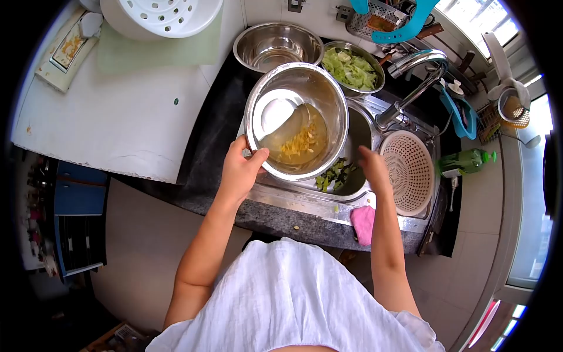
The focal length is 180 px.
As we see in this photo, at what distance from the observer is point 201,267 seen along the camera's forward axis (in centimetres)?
25.7

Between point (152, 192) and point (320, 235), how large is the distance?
1.808 feet

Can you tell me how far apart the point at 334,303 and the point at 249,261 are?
6.61 inches

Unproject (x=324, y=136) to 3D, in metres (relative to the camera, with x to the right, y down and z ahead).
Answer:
(0.099, -0.096, 0.432)

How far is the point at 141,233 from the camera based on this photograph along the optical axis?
5.697 feet

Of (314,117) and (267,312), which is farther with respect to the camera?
(314,117)

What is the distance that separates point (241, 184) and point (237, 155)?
4.8 cm

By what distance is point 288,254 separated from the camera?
1.115 ft

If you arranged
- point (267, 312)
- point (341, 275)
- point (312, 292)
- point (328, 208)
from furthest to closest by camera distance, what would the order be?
point (328, 208)
point (341, 275)
point (312, 292)
point (267, 312)

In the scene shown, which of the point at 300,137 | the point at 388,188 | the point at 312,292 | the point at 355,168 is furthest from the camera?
the point at 355,168

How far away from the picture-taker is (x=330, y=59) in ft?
1.677

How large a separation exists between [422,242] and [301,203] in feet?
1.644

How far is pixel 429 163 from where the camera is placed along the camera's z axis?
0.543 meters

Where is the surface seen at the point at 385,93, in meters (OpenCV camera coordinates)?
(0.402, -0.325, 0.577)

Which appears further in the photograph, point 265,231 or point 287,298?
point 265,231

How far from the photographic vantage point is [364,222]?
0.492 metres

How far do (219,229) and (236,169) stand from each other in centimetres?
10.4

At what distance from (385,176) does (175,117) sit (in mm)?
521

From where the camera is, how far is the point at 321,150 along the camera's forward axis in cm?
43.2

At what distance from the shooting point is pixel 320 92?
0.373 m

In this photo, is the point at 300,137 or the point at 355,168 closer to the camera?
the point at 300,137

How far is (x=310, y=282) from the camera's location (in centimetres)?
25.9

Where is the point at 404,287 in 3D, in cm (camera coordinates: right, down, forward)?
(22.2, 20.6, 22.7)
